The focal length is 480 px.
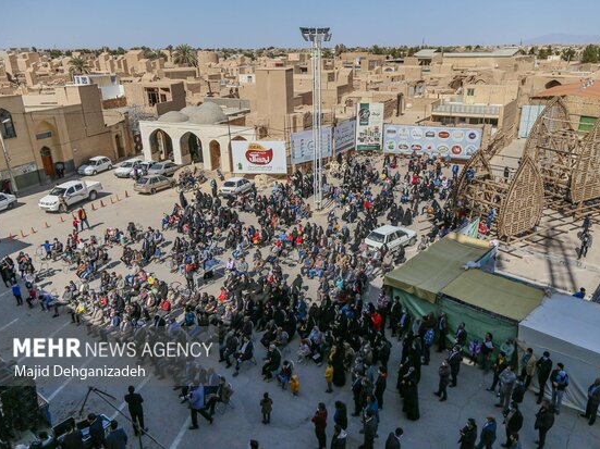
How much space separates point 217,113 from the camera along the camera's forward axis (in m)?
35.7

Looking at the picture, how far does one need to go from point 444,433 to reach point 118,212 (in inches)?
817

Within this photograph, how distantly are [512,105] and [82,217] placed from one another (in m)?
33.5

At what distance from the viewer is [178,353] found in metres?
12.8

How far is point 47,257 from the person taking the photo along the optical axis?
19838 mm

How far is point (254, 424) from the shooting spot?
10818mm

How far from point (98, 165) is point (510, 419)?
1234 inches

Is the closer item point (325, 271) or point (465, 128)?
point (325, 271)

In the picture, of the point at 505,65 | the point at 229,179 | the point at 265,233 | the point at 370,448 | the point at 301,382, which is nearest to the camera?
the point at 370,448

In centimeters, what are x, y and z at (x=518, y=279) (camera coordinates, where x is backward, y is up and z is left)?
(-1640, -191, -754)

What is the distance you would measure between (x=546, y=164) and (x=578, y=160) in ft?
8.60

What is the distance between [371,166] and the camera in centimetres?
3274

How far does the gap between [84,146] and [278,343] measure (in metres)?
27.7

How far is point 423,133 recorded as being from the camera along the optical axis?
3415cm

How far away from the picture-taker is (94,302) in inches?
602

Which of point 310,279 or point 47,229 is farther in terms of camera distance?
point 47,229

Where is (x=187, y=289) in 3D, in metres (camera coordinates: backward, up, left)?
(-16.92, -2.27, 3.90)

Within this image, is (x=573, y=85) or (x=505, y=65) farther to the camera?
(x=505, y=65)

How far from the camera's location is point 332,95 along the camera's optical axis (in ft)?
144

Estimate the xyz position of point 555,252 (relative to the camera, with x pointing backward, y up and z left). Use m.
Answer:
(-19.75, -1.18, -10.64)

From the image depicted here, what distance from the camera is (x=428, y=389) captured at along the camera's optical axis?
11.7 metres

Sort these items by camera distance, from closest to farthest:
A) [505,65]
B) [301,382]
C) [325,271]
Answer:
[301,382] < [325,271] < [505,65]

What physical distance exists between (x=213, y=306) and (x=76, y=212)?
15.0 m
